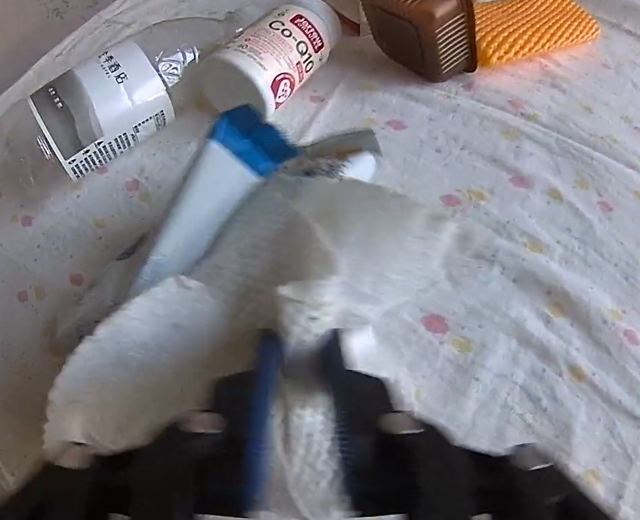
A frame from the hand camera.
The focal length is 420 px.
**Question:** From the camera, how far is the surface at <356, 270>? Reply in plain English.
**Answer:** From the lens, the surface at <356, 270> is about 0.119 metres away.

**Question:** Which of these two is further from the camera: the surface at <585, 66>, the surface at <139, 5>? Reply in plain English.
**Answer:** Ranking the surface at <585, 66> and the surface at <139, 5> by depth, the farther comes out as the surface at <139, 5>.

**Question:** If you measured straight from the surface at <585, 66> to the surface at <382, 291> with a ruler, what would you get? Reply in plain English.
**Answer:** Measured point to point, the surface at <585, 66> and the surface at <382, 291> are 0.246 metres apart.

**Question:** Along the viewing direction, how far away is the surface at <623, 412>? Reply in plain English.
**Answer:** From the lens, the surface at <623, 412> is about 0.127 metres away.

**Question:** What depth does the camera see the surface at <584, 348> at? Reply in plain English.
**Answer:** The z-distance from the camera to the surface at <584, 348> is 0.142 metres.

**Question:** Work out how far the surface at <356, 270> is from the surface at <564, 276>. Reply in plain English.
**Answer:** The direct distance between the surface at <356, 270> and the surface at <564, 276> works out to 0.102 metres.

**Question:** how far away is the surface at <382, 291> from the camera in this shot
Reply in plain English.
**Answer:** In this image, the depth of the surface at <382, 291> is roughly 0.124 metres.

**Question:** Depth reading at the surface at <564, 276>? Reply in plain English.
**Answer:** Measured from the camera, the surface at <564, 276> is 0.158 metres away.

